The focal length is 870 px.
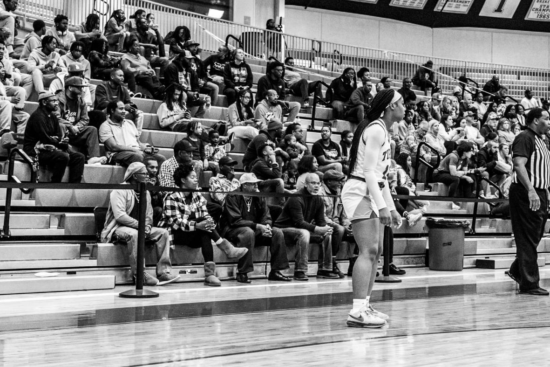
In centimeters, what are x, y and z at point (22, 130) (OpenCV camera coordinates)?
(-303, -64, 1063)

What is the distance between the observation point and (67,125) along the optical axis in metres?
10.3

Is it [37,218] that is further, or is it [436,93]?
[436,93]

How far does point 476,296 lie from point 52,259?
159 inches

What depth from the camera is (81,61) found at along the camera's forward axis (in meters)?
12.7

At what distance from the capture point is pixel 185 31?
1628cm

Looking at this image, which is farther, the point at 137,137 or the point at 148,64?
the point at 148,64

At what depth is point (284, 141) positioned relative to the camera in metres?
12.0

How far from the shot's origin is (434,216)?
42.9ft

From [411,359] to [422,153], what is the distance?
10.4m

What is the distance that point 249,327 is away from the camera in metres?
5.66

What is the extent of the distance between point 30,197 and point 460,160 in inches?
292

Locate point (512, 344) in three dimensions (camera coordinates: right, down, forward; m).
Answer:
(1.38, 0.94, 5.02)

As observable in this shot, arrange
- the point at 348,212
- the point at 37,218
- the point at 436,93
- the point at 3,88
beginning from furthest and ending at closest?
the point at 436,93
the point at 3,88
the point at 37,218
the point at 348,212

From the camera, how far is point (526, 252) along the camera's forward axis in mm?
7985

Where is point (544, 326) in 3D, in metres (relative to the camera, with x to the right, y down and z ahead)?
(1.83, 0.97, 5.83)

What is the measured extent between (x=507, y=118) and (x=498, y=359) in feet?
50.1

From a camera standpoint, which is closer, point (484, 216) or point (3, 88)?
point (3, 88)

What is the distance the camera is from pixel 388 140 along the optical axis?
240 inches

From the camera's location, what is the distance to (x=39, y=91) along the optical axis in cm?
1165

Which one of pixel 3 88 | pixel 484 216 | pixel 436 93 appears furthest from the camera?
pixel 436 93

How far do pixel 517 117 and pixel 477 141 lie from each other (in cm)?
453

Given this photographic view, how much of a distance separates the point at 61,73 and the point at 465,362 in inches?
342
